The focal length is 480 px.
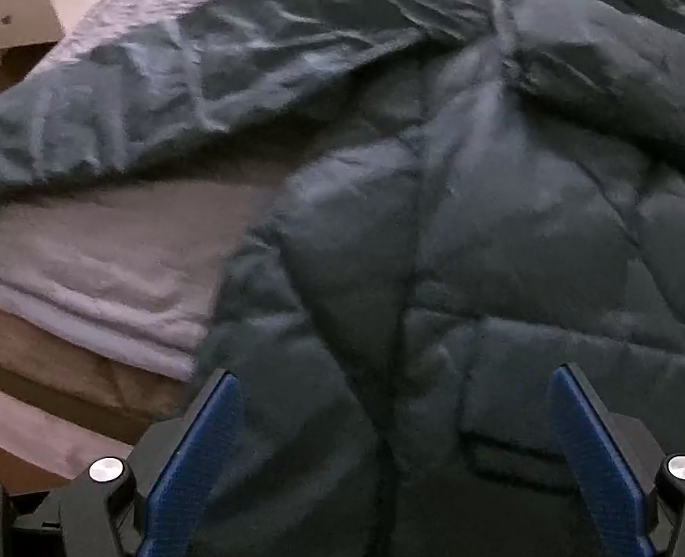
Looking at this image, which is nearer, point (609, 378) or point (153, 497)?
point (153, 497)

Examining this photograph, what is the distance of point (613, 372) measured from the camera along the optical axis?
0.15 m

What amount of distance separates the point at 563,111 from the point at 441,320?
0.13 meters

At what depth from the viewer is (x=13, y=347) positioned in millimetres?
211

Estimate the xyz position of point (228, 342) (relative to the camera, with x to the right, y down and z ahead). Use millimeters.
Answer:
(-38, 21, 156)

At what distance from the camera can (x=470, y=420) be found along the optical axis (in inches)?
5.78

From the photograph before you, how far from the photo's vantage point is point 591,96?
0.20 meters

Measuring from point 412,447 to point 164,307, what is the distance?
0.422 ft

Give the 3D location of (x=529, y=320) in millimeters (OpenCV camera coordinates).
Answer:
(67, 16, 162)

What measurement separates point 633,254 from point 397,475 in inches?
5.10

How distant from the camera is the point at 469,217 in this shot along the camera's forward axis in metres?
0.18

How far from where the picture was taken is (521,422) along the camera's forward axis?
0.14 m

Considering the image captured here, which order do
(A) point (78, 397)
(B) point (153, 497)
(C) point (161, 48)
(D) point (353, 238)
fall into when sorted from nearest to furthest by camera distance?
(B) point (153, 497) → (D) point (353, 238) → (A) point (78, 397) → (C) point (161, 48)

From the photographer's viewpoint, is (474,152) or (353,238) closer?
(353,238)

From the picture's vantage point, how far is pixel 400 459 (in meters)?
0.15

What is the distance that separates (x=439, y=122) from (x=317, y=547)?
18.7 centimetres

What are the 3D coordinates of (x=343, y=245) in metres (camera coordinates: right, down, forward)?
(0.000, -0.012, 0.175)

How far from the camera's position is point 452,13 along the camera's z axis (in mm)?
261

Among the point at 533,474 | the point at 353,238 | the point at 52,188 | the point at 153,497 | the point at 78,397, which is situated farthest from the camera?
the point at 52,188

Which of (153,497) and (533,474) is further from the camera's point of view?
(533,474)

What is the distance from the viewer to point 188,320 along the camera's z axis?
209 millimetres

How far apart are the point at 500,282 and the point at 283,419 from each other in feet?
0.30

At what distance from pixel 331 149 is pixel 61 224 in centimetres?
16.0
